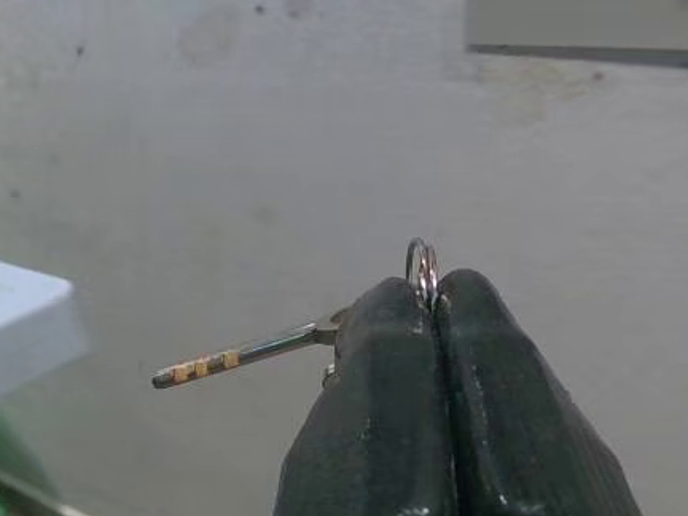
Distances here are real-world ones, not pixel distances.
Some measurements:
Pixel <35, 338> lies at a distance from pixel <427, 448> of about 380 mm.
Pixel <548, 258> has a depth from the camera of 491 mm.
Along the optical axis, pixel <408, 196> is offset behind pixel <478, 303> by 454 mm.
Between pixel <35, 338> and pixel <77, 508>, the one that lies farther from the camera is pixel <77, 508>.
